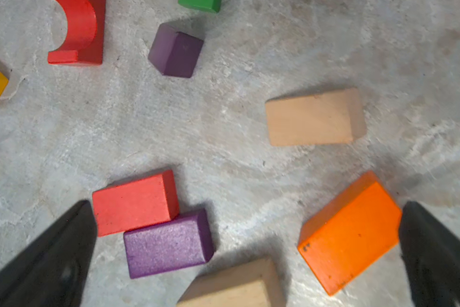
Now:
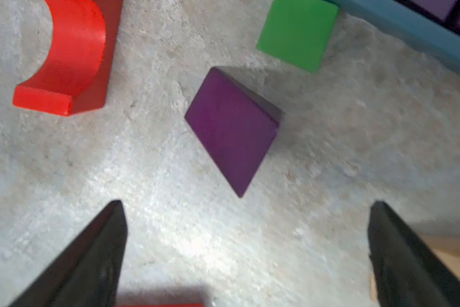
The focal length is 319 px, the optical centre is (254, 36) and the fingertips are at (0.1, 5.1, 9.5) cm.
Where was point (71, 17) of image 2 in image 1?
[74, 10]
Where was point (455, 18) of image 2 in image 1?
out of view
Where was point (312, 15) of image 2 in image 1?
out of view
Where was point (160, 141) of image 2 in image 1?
[136, 76]
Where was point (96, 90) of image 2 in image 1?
[94, 51]
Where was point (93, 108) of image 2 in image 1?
[95, 64]
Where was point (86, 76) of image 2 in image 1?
[86, 42]
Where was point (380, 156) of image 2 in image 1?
[265, 54]
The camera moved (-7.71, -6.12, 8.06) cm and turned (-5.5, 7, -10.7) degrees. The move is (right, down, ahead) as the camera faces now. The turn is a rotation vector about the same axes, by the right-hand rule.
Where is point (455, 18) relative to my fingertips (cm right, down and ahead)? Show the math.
Match in image 1: out of view, so can't triangulate
Depth by eye ≈ 12.3 cm
Right of the camera = (x - centre x) · depth / focal length = (455 - 254) · 12.3 / 319 = 7.8 cm
Down from the camera = (y - centre y) · depth / focal length = (18 - 36) · 12.3 / 319 = -0.7 cm
Offset = (right, down, depth) - fingertips = (7.8, -0.7, 12.3) - (0.1, 5.1, 9.5) = (7.7, -5.8, 2.8) cm
If I closed now, would that point be between the fingertips? no
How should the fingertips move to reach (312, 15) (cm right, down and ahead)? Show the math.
Match in image 1: out of view, so can't triangulate
Depth by eye ≈ 13.5 cm
Right of the camera = (x - centre x) · depth / focal length = (312 - 254) · 13.5 / 319 = 2.5 cm
Down from the camera = (y - centre y) · depth / focal length = (15 - 36) · 13.5 / 319 = -0.9 cm
Offset = (right, down, depth) - fingertips = (2.5, -0.9, 13.5) - (0.1, 5.1, 9.5) = (2.4, -6.0, 4.0) cm
If I closed now, would that point be between the fingertips? no
